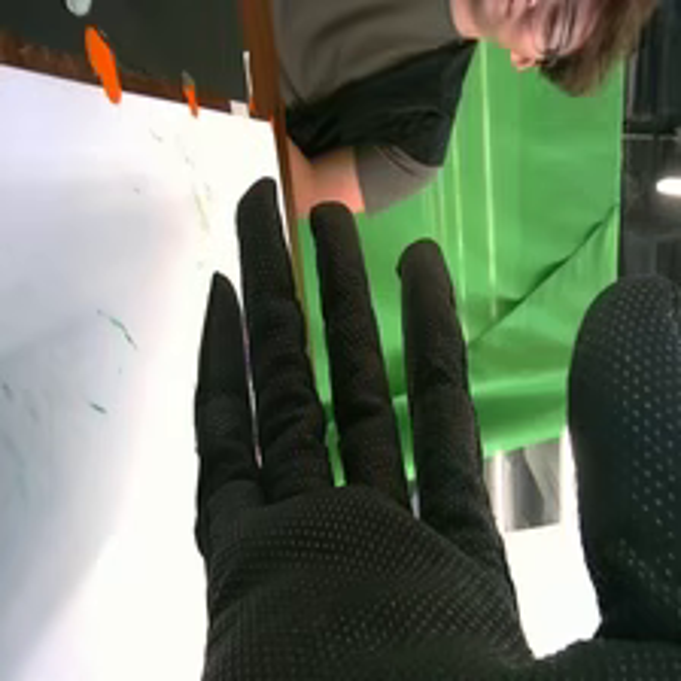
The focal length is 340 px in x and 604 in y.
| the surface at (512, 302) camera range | 57.1 inches |
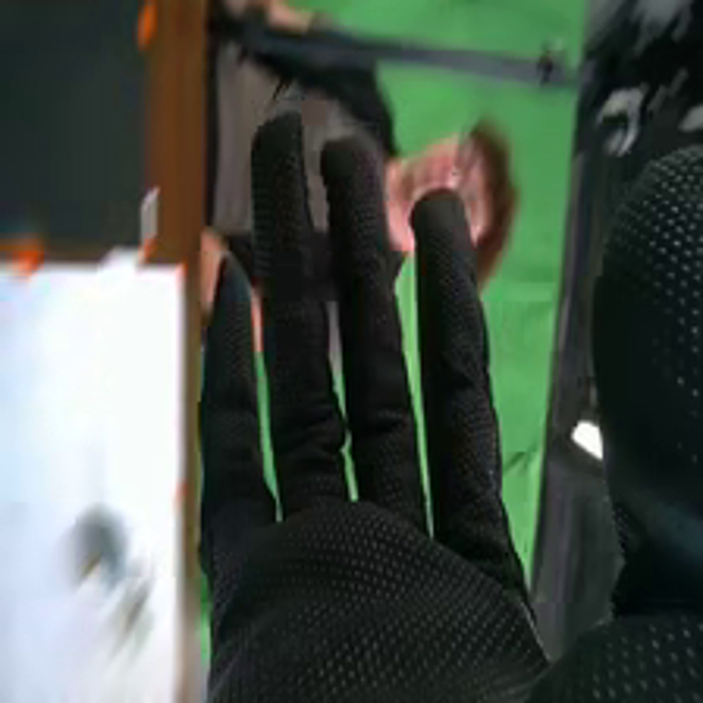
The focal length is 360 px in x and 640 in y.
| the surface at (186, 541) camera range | 17.5 inches |
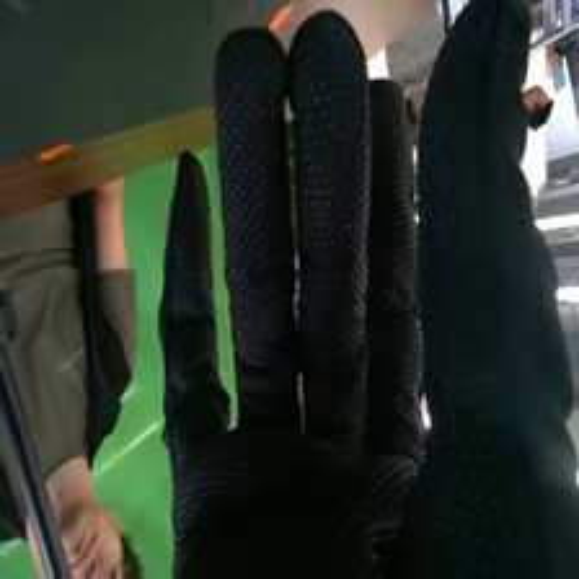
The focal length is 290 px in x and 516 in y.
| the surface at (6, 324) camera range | 12.8 inches |
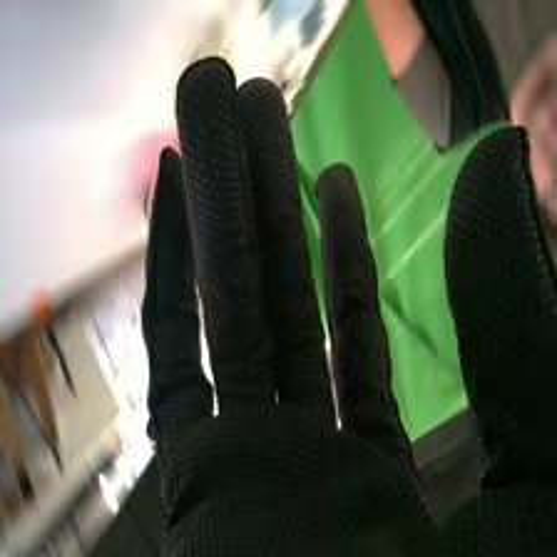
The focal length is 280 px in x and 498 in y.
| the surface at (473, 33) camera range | 24.4 inches |
